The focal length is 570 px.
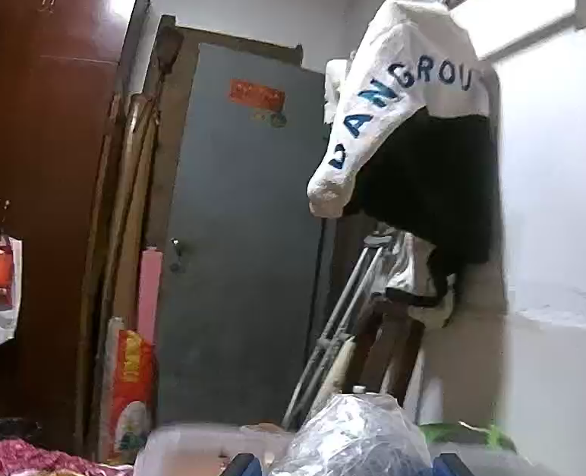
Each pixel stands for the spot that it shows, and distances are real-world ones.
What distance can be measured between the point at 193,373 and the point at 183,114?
1235 mm

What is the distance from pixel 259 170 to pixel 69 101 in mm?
963

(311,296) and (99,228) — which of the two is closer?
(99,228)

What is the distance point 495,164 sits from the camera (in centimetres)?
140.1

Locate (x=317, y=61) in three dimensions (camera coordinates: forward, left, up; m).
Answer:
(2.969, -0.118, 0.965)

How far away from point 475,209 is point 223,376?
165.8cm

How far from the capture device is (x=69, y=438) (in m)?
2.13

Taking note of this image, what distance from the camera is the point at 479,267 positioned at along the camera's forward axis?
140.7cm

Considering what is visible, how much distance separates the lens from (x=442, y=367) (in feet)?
4.91

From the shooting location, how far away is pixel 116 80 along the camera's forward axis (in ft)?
7.42

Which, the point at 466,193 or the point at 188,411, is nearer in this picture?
the point at 466,193

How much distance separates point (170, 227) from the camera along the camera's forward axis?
2.60m

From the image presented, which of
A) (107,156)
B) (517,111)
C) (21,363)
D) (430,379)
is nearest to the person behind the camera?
(517,111)

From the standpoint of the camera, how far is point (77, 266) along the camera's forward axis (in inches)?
86.44

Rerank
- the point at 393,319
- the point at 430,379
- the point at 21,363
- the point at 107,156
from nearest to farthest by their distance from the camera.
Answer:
the point at 430,379, the point at 393,319, the point at 21,363, the point at 107,156

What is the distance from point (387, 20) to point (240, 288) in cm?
164.2

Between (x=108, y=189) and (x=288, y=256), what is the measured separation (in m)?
0.92

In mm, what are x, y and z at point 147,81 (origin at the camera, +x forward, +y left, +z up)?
(2794, 752, 824)

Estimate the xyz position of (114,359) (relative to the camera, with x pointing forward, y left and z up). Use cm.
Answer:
(236.2, 79.3, -50.9)

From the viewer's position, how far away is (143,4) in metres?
2.54

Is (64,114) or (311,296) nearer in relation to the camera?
(64,114)

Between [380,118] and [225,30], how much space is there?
197.4cm

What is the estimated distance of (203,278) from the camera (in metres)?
2.64
